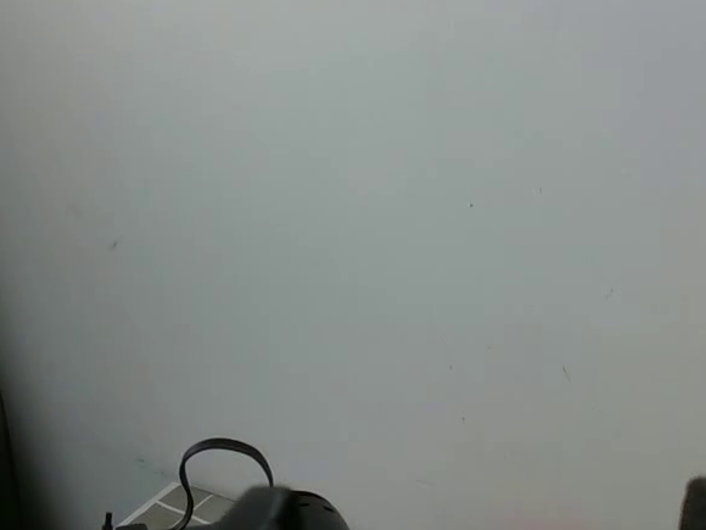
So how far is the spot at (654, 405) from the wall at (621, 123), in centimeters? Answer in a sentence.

My estimate is 18.8cm.

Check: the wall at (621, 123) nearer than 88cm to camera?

Yes

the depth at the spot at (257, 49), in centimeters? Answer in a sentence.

It's roughly 75.1cm from the lens.

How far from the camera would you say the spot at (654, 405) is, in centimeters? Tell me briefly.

Depth: 68.0cm.

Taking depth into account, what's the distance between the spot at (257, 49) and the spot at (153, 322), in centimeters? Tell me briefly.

Roughly 33.5cm.

